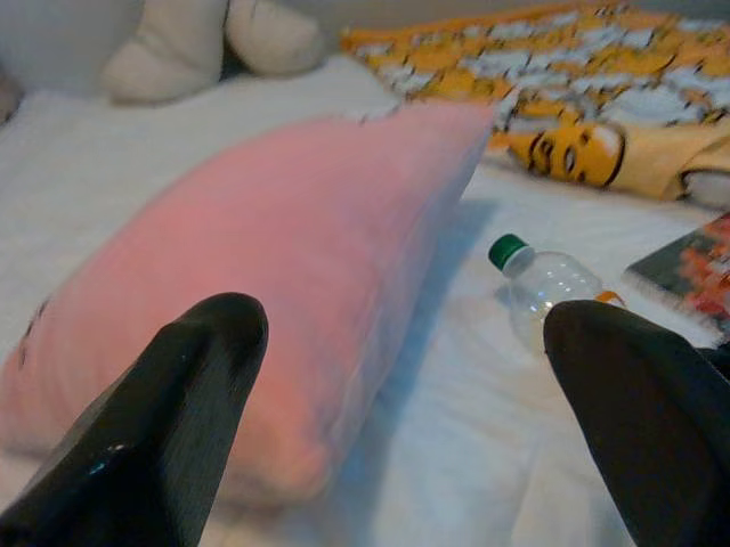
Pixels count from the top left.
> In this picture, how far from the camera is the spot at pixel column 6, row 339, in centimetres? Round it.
The depth is 41 cm.
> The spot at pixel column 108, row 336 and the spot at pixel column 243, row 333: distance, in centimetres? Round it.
approx 18 cm
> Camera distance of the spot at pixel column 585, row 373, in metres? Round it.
Approximately 0.09 m.
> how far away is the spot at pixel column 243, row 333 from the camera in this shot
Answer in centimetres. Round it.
The spot at pixel column 243, row 333 sits about 9 cm away.
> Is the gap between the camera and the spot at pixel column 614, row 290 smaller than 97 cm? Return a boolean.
True
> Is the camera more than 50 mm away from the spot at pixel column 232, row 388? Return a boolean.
True
